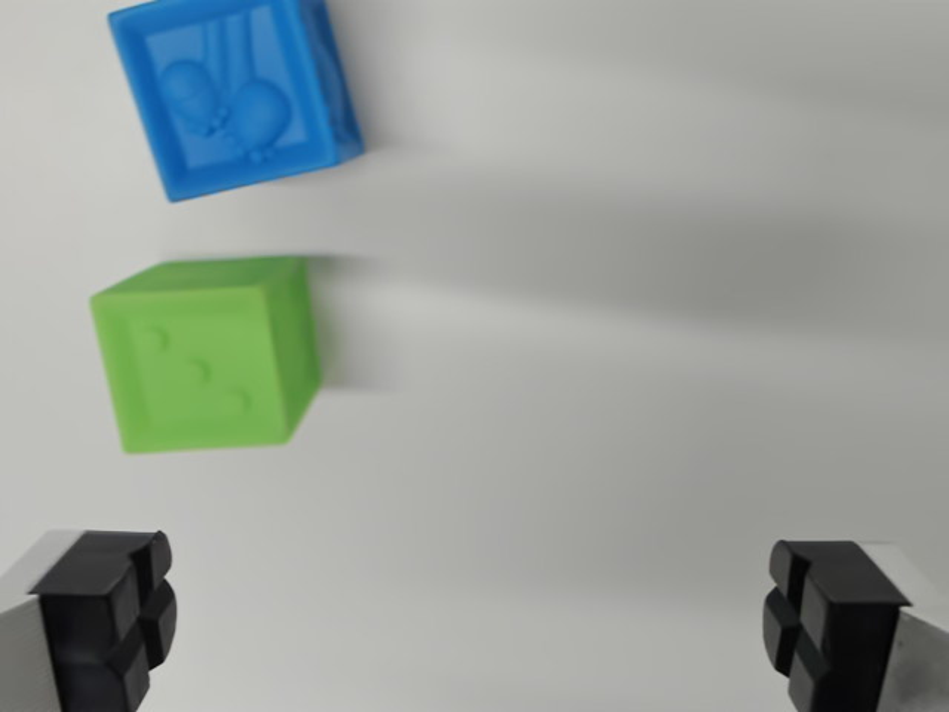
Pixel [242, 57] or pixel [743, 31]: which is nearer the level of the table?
Pixel [743, 31] is lower.
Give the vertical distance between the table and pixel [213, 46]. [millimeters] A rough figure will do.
Its height is 47mm.
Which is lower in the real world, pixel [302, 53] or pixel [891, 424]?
Pixel [891, 424] is lower.
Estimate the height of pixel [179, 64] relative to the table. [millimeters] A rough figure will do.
It's 47mm up.
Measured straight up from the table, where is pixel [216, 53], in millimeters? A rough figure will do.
It's 47mm up.
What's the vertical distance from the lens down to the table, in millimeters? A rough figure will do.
The camera is at 278mm.
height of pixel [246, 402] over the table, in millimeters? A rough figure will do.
It's 51mm up.
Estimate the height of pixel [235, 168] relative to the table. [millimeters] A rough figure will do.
It's 48mm up.
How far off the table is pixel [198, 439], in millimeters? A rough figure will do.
Its height is 52mm.
